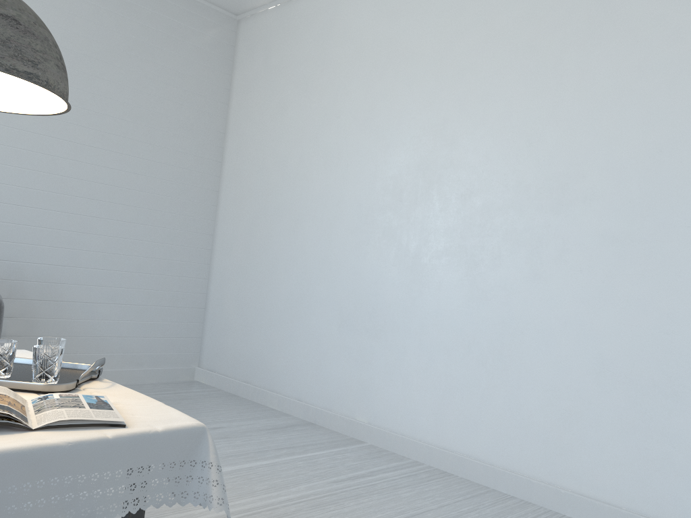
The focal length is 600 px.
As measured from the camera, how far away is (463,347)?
12.7 feet

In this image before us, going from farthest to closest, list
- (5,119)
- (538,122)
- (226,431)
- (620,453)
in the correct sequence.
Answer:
1. (5,119)
2. (226,431)
3. (538,122)
4. (620,453)

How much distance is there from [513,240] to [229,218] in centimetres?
308

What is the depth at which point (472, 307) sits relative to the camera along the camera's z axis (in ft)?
12.6

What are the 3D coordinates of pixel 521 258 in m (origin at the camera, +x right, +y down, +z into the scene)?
(1.07, -0.07, 3.65)

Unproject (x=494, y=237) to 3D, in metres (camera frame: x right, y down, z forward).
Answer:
(0.94, -0.21, 3.79)

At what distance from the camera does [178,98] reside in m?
5.65

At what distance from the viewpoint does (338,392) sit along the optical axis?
4.61 m

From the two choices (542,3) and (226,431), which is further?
(226,431)

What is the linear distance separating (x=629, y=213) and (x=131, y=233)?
4.10m

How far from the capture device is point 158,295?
5641mm

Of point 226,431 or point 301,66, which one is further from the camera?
point 301,66

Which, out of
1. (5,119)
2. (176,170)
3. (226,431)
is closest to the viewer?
(226,431)

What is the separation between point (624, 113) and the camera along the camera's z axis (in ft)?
10.8

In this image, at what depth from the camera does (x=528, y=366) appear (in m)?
3.55

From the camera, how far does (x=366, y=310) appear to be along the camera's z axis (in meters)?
4.49

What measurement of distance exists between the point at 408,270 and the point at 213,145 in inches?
108

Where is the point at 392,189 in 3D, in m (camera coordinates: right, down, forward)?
(0.35, -0.60, 4.42)

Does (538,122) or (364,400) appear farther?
(364,400)

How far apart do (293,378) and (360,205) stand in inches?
60.8

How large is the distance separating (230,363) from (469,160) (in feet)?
9.80

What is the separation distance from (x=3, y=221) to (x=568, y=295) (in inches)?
164

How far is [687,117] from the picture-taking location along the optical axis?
3067 mm
